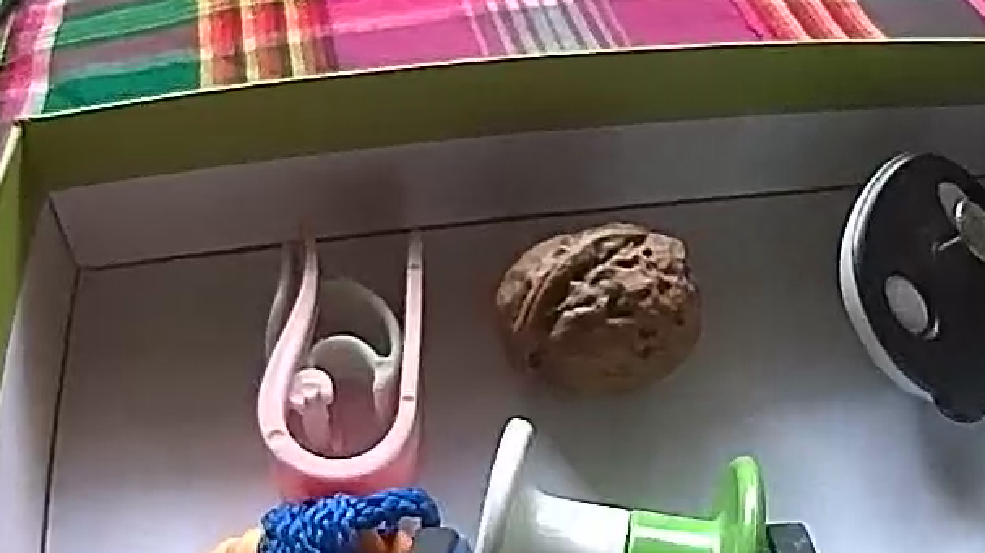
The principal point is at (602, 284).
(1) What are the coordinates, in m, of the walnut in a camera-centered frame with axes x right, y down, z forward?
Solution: (-0.002, 0.001, 0.135)
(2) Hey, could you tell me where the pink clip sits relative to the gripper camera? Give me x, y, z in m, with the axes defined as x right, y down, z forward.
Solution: (-0.037, 0.009, 0.136)
